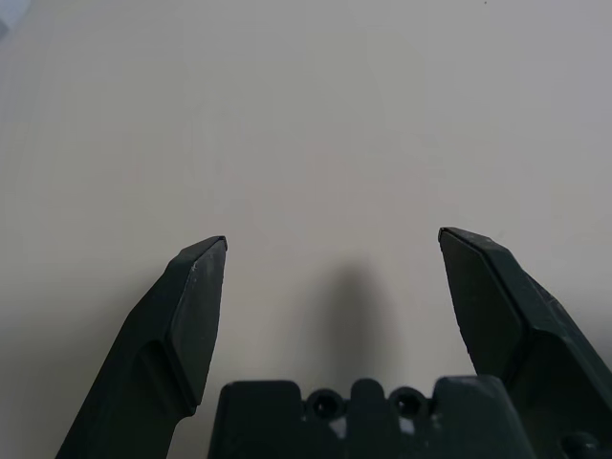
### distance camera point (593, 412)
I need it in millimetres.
Around 64 mm.

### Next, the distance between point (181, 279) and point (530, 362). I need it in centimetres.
About 8.0 cm, straight-line.

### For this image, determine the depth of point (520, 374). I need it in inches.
3.2 in or so.

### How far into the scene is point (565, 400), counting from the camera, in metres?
Approximately 0.070 m.

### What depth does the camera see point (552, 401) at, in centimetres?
The depth is 7.3 cm.

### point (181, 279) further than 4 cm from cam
Yep

